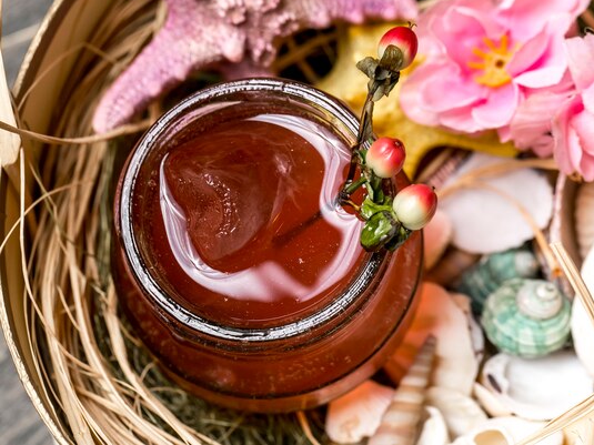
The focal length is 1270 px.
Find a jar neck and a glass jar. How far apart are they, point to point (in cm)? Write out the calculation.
Jar neck: at (185, 314), depth ≈ 31.0 cm
Glass jar: at (237, 325), depth ≈ 31.4 cm
Difference in the image plane ≈ 1.3 cm
Depth difference = 31.4 - 31.0 = 0.4 cm
Total distance = √(difference in the image plane² + depth difference²) = √(1.3² + 0.4²) = 1.4 cm
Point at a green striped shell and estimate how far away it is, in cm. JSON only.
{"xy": [526, 317], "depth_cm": 35.6}
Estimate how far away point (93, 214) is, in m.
0.36
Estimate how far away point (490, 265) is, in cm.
37.6
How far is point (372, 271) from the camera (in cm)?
30.8
